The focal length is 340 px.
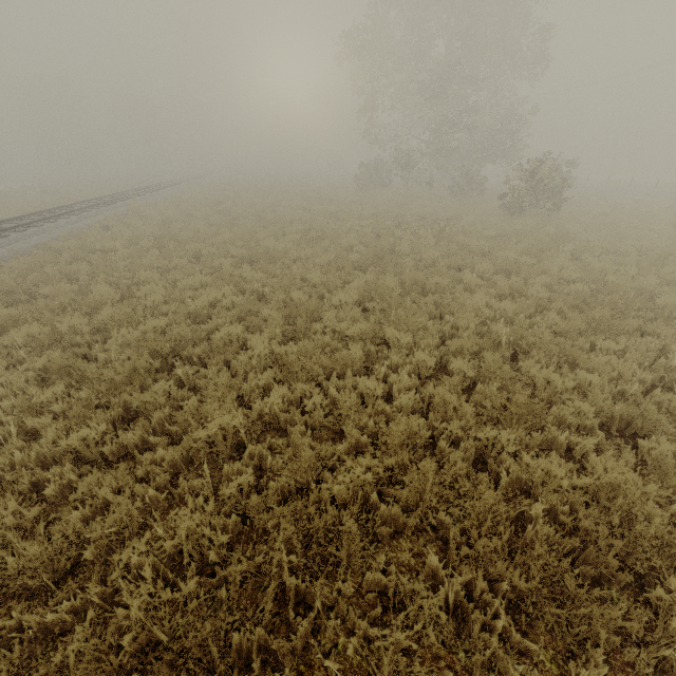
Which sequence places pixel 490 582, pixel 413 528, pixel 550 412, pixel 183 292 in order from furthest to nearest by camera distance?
1. pixel 183 292
2. pixel 550 412
3. pixel 413 528
4. pixel 490 582

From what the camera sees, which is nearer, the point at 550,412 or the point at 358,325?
the point at 550,412

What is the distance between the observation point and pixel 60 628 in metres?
2.83

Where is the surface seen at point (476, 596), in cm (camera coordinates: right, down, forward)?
(118, 220, 288)

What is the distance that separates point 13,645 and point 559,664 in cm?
418

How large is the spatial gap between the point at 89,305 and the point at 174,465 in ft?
19.1

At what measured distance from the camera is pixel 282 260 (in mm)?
10742

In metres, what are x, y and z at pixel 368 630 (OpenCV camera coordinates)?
(0.23, 2.26, 2.61)

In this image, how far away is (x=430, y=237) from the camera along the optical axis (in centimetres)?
1287

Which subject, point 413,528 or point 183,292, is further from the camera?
point 183,292

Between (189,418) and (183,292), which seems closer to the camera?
(189,418)

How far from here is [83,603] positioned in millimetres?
2922

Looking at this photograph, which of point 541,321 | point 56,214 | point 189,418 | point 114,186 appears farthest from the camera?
point 114,186

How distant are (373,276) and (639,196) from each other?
95.4ft

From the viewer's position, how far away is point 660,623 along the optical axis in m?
2.76

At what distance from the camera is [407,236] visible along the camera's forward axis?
43.8 ft

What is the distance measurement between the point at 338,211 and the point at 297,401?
15.8 m

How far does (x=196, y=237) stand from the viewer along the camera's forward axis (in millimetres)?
13312

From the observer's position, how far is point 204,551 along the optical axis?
3242 mm

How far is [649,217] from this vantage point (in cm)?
1683

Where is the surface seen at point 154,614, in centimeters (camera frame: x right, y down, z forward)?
(-148, 223, 273)
